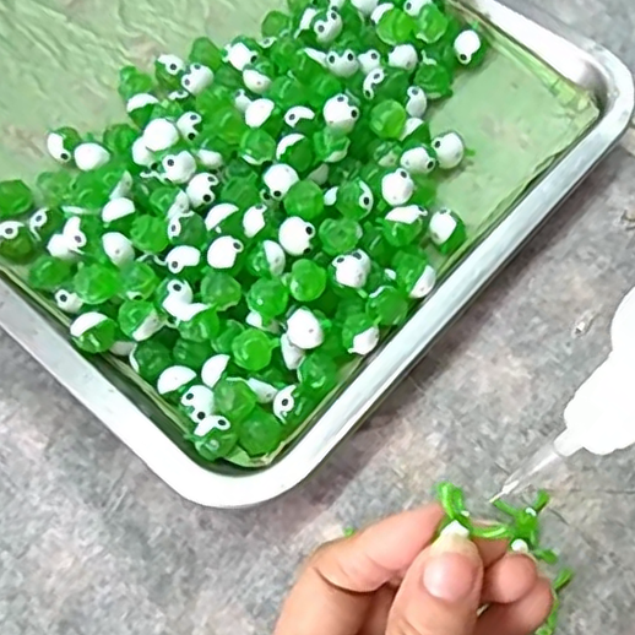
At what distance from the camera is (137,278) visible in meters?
0.295

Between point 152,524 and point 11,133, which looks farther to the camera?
point 11,133

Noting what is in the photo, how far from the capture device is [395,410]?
0.290 meters

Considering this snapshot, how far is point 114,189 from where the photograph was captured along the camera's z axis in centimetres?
31.7

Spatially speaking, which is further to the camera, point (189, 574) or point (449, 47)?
point (449, 47)

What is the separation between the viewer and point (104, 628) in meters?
0.266

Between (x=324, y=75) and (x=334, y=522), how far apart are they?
0.628ft

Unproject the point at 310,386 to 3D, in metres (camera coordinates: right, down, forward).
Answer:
(-0.002, 0.027, 0.286)

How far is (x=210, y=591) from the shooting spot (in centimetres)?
27.0

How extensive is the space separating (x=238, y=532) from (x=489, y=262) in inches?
5.51

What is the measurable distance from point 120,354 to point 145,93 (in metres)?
0.132

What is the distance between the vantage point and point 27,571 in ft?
0.915

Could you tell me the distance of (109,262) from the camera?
0.306 meters

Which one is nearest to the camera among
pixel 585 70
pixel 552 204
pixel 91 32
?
pixel 552 204

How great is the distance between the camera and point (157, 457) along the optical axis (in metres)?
0.273

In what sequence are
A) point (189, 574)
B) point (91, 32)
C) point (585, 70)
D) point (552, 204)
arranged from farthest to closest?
1. point (91, 32)
2. point (585, 70)
3. point (552, 204)
4. point (189, 574)

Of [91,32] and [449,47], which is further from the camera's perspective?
[91,32]

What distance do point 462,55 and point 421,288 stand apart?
126 millimetres

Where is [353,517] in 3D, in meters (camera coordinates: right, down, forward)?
(0.014, 0.074, 0.275)

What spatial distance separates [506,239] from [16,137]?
233mm

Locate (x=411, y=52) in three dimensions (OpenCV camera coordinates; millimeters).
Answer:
(44, -121, 352)

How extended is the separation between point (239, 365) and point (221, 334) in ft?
0.052

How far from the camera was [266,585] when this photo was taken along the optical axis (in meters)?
0.269
